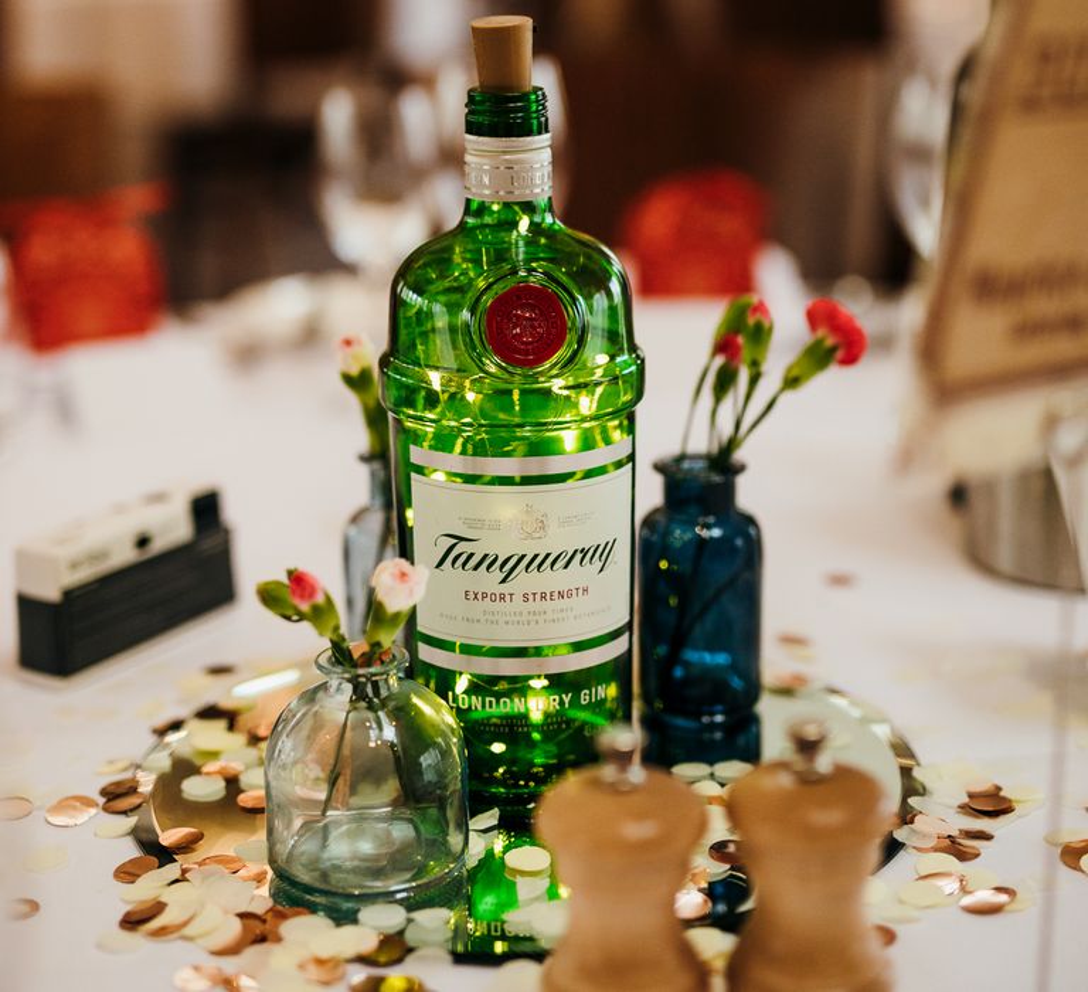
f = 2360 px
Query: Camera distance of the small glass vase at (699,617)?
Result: 958 mm
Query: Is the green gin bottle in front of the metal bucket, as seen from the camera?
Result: yep
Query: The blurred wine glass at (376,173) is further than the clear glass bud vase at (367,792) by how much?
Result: 588 mm
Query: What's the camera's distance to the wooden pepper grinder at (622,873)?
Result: 732 mm
